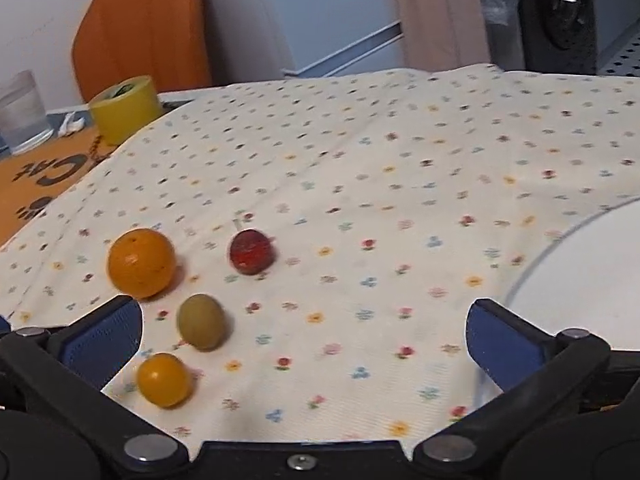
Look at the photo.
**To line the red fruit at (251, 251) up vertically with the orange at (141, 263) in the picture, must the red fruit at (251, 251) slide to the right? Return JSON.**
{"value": "no"}

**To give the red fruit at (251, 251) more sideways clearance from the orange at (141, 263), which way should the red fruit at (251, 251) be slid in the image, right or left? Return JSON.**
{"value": "right"}

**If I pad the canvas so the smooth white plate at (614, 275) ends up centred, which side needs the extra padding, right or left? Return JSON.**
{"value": "right"}

